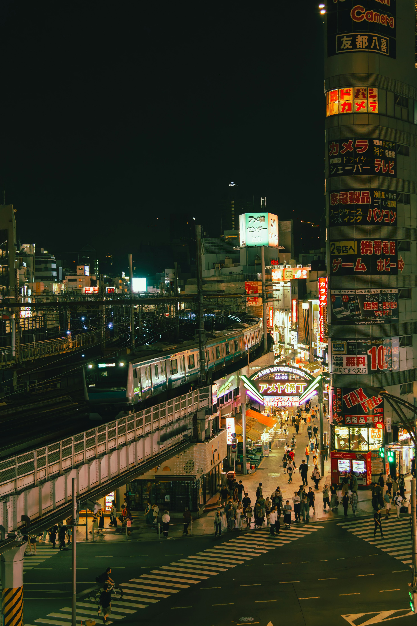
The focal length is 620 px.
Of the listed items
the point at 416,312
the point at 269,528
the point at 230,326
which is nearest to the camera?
the point at 269,528

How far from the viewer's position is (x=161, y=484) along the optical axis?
33090 millimetres

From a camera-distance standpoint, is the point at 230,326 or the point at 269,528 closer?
the point at 269,528

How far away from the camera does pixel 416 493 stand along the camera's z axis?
107 feet

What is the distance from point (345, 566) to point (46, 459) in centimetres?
1341

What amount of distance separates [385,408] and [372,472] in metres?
4.04

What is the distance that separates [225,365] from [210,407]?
1794 centimetres

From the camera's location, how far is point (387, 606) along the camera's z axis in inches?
818

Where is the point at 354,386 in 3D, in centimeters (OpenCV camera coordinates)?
(916, 462, 3884)

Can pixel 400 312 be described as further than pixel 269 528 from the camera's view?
Yes

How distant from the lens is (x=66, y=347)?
61.8m

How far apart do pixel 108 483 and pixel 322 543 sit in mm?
11184

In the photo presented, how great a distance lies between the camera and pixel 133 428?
24.3 metres

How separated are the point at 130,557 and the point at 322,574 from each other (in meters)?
8.08

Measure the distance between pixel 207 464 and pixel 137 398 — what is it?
4861mm

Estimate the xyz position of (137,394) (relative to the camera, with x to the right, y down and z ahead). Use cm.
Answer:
(-363, 419, 3194)

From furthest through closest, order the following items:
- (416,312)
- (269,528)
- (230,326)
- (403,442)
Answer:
(230,326) > (416,312) > (403,442) > (269,528)

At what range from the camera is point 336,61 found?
3843 centimetres

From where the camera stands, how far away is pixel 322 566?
24722mm

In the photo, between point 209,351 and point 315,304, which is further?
point 315,304

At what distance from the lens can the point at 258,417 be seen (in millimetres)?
41971

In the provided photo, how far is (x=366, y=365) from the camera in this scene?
128 ft

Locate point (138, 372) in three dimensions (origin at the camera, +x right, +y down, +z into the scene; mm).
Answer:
(-3619, 3089, 32288)
